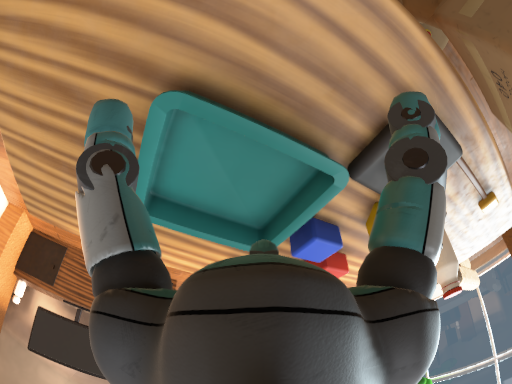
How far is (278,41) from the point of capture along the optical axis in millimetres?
249

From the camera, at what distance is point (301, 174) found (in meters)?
0.41

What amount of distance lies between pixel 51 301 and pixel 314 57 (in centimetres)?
395.6

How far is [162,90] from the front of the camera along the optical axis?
0.29 meters

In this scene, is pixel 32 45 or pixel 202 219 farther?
pixel 202 219

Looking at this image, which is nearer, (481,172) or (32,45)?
(32,45)

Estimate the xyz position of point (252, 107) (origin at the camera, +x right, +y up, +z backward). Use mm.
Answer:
(-5, 117, -319)

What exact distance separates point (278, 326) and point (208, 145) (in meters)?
0.36

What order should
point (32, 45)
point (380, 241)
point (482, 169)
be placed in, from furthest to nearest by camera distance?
point (482, 169), point (32, 45), point (380, 241)

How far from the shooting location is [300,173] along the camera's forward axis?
40.7 cm

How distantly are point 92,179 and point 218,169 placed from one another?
1.116 ft

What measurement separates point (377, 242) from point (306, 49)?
273mm

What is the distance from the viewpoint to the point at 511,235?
167.8 centimetres

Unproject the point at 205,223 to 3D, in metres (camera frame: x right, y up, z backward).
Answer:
(-0.101, -0.063, -0.467)

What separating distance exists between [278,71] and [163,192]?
308 millimetres

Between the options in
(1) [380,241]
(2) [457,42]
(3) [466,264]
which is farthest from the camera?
(3) [466,264]

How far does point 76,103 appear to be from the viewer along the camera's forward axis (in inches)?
11.53

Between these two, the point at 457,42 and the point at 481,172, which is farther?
the point at 481,172

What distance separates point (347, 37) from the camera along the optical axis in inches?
9.38

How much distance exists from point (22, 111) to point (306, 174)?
56.2 cm

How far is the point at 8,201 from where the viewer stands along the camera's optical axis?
5.699 ft

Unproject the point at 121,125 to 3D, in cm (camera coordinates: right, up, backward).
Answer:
(-5.5, 2.7, -8.4)

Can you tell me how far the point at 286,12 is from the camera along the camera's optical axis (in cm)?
22.1
